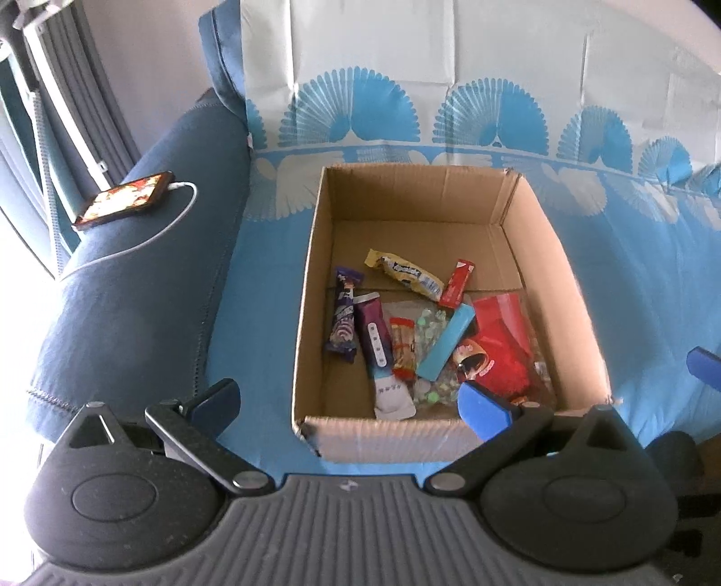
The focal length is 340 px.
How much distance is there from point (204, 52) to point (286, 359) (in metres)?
0.609

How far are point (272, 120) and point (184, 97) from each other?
15.86 inches

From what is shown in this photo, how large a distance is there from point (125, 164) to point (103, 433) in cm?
104.0

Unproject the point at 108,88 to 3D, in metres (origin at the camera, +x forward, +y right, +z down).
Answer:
(0.626, -0.703, -0.618)

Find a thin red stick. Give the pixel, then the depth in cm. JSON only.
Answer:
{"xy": [458, 282], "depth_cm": 41.2}

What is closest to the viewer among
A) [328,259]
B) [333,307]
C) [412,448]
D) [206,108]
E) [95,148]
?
[412,448]

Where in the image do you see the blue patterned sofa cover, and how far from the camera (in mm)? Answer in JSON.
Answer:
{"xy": [631, 293], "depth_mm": 430}

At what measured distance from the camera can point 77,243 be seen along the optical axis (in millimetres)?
699

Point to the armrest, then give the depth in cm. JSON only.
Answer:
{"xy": [135, 293], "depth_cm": 30.8}

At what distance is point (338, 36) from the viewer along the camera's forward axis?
0.485 meters

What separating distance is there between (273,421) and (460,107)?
64.0 cm

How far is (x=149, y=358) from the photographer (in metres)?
0.301

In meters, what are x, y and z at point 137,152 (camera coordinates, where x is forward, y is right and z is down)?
(0.833, -0.685, -0.477)

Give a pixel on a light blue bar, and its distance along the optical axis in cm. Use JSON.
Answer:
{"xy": [446, 347], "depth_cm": 35.5}

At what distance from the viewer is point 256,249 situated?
1.737 feet

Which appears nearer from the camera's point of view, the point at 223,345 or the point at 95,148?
the point at 223,345

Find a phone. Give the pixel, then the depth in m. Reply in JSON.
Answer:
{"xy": [124, 199], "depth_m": 0.361}

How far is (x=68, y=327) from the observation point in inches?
10.10

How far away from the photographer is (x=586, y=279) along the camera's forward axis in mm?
454

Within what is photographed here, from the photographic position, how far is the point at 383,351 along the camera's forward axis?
366mm

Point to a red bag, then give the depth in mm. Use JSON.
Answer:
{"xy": [500, 347], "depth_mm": 335}

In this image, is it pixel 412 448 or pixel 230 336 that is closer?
pixel 412 448

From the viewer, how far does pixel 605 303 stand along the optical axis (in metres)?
0.425
